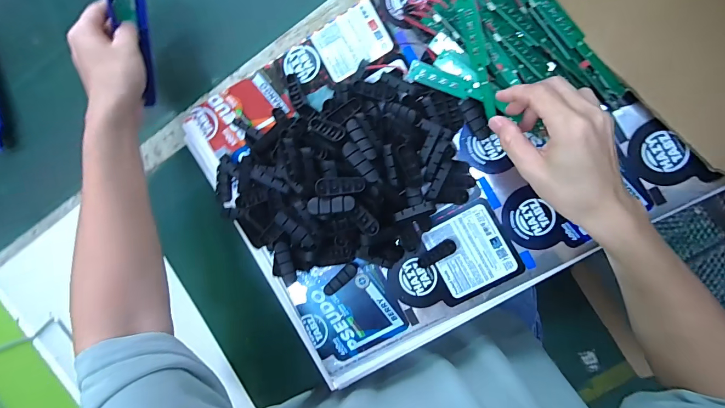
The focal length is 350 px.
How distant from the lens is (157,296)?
34.5 cm

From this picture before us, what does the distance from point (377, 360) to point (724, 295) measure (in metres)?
0.750

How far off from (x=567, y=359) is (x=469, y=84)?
112.0cm

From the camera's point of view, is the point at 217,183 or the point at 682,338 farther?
the point at 217,183

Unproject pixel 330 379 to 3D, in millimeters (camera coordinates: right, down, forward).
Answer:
(-38, 212, 422)

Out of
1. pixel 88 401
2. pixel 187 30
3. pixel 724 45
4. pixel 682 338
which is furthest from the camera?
pixel 187 30

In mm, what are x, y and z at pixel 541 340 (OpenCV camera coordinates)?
(304, 232, 596)

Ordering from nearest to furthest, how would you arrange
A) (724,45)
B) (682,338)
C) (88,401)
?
1. (88,401)
2. (682,338)
3. (724,45)

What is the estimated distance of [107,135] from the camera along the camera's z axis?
0.333m

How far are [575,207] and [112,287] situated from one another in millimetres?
407

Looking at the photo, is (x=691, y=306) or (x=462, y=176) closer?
(x=691, y=306)

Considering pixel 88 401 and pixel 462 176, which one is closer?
pixel 88 401

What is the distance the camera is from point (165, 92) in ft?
1.608

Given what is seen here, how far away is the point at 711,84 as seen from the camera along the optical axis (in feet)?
1.338

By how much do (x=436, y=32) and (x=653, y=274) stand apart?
1.009 feet

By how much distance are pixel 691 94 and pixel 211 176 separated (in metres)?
0.596

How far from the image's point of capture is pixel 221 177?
0.434 m

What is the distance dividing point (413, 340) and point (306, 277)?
0.147 metres

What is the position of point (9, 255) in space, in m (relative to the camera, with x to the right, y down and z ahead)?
(-0.508, 0.074, 0.503)

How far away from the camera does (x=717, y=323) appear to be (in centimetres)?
28.7

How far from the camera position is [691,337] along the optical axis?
11.56 inches

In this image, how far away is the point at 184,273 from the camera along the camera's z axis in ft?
1.532

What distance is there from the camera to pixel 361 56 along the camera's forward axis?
41.5 cm
